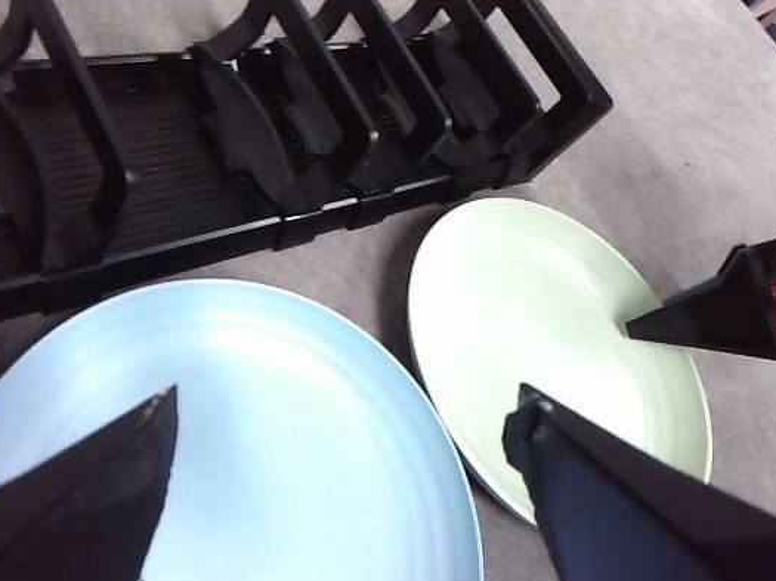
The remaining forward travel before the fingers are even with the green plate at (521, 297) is 10.2in.
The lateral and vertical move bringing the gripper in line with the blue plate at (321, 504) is 0.4in left and 4.8in down.
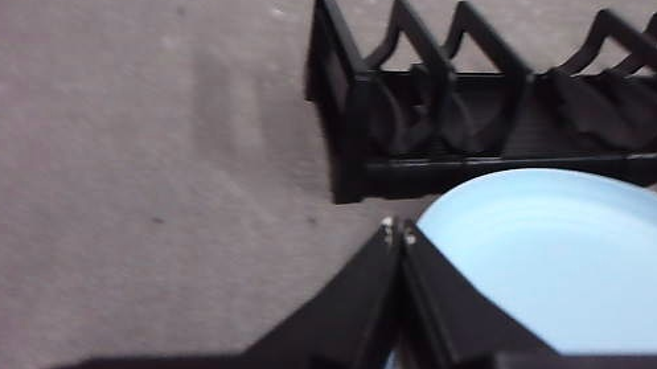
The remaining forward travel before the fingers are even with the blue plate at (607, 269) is 6.2in.
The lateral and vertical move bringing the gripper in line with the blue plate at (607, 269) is 4.4in right and 4.5in down.
